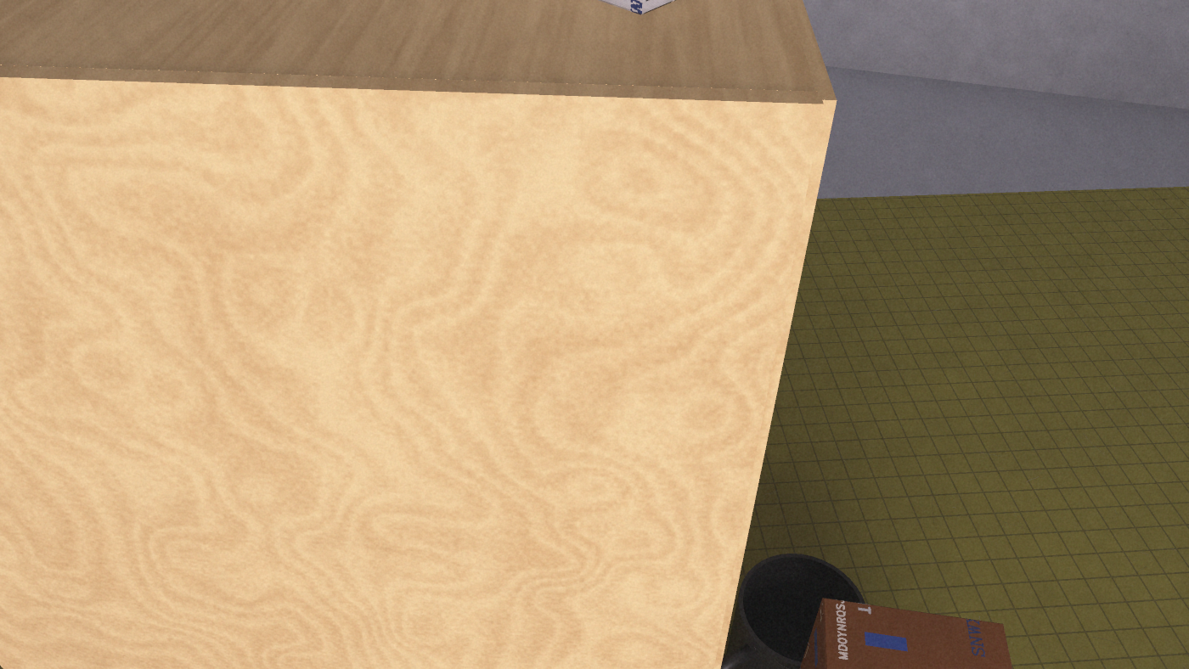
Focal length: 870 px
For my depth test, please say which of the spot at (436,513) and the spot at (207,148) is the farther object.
spot at (436,513)
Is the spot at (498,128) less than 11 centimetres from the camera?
No
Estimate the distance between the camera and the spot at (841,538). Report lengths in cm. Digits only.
72.6
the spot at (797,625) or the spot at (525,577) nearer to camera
spot at (525,577)
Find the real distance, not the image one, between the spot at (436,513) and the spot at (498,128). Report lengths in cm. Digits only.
15.0
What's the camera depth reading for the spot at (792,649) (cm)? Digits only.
64.7
